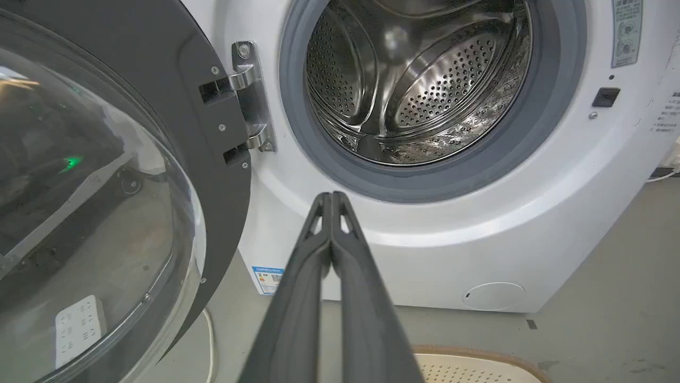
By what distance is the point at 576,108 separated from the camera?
28.7 cm

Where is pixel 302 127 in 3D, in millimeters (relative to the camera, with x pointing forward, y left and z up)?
(347, 45, 77)

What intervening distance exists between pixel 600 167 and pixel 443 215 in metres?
0.20

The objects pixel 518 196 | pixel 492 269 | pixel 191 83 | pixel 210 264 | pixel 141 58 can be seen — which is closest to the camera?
pixel 141 58

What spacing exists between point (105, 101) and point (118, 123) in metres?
0.02

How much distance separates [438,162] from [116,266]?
1.504ft

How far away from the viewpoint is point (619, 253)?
2.109 ft

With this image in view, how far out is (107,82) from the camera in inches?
7.58

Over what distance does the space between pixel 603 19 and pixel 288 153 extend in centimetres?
38.0

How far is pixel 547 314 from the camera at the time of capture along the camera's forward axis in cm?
54.7

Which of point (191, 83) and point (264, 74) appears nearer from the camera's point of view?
point (191, 83)

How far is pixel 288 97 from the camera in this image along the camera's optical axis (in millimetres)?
323

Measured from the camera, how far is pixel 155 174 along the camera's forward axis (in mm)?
244

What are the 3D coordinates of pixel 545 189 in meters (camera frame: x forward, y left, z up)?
(0.353, -0.294, -0.007)

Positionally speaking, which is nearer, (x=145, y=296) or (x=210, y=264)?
(x=145, y=296)

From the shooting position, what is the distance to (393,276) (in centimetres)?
49.4

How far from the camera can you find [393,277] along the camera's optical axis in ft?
1.63

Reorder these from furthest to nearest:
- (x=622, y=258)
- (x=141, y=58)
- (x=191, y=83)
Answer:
(x=622, y=258) → (x=191, y=83) → (x=141, y=58)

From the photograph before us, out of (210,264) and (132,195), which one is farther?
(210,264)

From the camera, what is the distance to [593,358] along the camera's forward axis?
47.2 centimetres

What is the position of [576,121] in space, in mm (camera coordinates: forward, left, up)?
(295, -287, 76)

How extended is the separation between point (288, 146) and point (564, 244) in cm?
45.3

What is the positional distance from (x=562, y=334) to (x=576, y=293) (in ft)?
0.40
